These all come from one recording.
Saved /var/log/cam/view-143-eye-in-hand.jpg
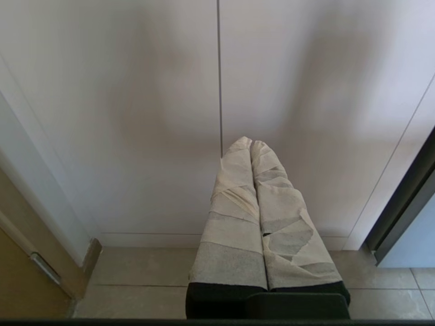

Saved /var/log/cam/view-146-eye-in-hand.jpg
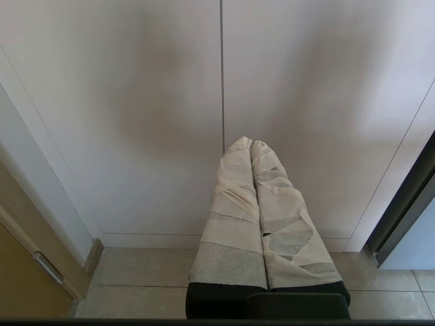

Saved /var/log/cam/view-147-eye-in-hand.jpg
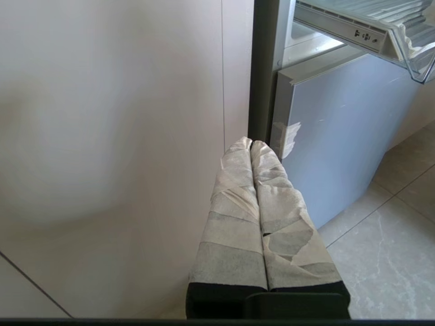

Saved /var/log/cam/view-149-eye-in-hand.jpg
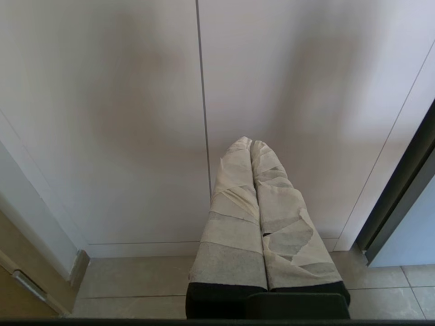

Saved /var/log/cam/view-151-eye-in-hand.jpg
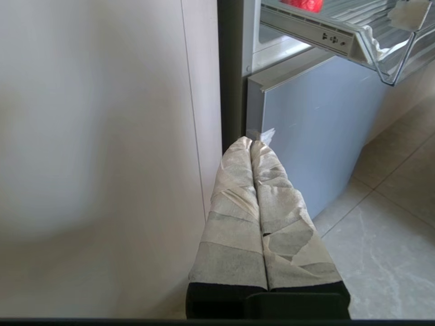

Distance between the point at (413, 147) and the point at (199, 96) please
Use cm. 143.0
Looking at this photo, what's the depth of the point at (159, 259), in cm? 75.0
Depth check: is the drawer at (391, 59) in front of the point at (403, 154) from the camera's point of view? yes
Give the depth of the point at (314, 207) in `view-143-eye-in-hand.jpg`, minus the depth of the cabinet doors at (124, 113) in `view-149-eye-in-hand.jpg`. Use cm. 28.4
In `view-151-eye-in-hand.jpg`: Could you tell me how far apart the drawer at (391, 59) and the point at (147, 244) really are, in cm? 59.5
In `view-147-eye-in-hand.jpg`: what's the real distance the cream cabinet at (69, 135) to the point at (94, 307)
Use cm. 48.7
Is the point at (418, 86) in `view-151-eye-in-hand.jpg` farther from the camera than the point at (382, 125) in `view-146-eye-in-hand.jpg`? yes
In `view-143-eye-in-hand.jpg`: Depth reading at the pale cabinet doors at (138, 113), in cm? 70.4
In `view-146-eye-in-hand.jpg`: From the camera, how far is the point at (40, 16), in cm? 55.4
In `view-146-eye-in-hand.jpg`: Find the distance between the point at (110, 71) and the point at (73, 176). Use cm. 37.1
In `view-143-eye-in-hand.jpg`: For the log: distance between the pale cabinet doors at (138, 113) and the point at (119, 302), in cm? 67.0
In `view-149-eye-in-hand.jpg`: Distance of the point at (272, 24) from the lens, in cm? 54.5
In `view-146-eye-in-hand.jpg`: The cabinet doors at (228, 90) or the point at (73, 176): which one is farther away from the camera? point at (73, 176)
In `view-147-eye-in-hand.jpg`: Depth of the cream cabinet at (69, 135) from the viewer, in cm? 42.3
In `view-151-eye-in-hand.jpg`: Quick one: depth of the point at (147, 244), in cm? 67.5
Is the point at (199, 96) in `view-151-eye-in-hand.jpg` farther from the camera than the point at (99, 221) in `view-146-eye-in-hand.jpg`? no
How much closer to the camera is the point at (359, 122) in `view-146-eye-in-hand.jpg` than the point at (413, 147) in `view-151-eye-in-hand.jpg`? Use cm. 79.8
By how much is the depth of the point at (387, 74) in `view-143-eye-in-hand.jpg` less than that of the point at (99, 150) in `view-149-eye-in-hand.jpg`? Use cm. 10.7
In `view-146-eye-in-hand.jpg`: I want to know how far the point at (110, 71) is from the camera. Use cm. 63.1
